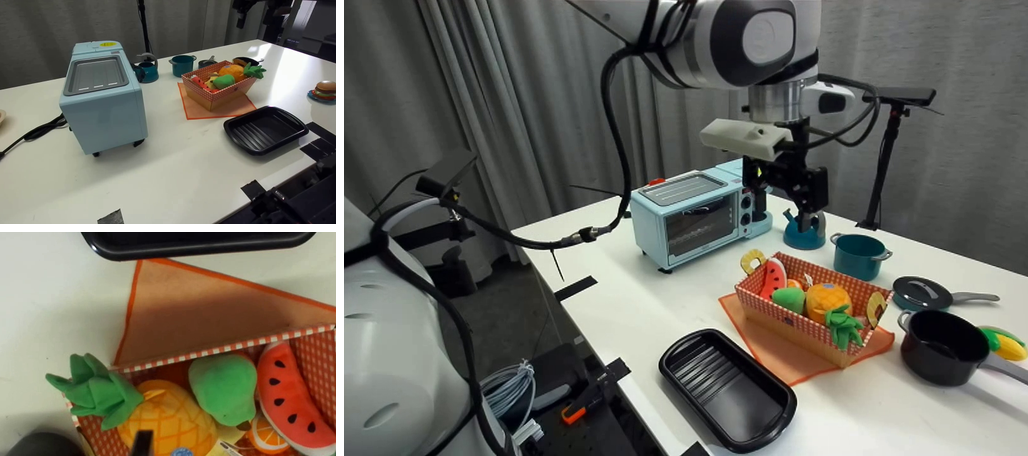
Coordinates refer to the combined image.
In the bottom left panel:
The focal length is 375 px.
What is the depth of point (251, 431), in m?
0.43
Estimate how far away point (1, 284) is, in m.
0.42
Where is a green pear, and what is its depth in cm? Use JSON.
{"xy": [222, 386], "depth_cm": 33.7}
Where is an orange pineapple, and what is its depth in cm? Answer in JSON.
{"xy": [172, 432], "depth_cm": 34.5}
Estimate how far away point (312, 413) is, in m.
0.38
